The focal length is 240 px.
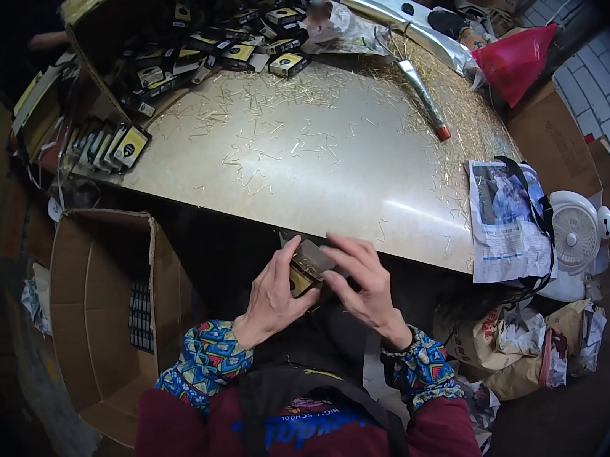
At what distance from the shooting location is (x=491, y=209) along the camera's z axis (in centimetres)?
40.0

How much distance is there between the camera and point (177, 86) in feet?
1.172

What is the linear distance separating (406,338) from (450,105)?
1.881ft

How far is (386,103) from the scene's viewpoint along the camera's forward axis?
1.419 ft

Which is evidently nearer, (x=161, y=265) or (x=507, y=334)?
(x=161, y=265)

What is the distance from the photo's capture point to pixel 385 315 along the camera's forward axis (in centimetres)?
28.2

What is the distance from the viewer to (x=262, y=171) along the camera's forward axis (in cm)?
36.8

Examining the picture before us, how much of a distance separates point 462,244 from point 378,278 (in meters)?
0.263

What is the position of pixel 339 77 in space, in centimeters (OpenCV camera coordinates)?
(7.1, -33.0, 43.1)

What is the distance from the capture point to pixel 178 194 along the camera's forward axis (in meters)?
0.347

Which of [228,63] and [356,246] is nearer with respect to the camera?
[356,246]

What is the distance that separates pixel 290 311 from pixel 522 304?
0.962 meters

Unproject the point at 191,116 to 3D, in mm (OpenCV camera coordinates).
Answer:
(-219, -213, 372)

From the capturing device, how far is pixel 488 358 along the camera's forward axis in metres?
0.586

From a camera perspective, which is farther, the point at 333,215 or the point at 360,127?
the point at 360,127

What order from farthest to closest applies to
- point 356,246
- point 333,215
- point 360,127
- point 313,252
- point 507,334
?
point 507,334, point 360,127, point 333,215, point 313,252, point 356,246

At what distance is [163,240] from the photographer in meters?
0.412

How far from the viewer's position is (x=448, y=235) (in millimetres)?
393

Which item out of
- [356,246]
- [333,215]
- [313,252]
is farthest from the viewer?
[333,215]

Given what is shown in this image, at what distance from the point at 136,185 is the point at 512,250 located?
2.460 ft

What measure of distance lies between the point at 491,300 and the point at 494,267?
17.25 inches

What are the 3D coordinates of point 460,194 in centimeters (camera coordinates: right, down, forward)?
(33.1, -7.6, 41.8)

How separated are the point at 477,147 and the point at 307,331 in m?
0.632
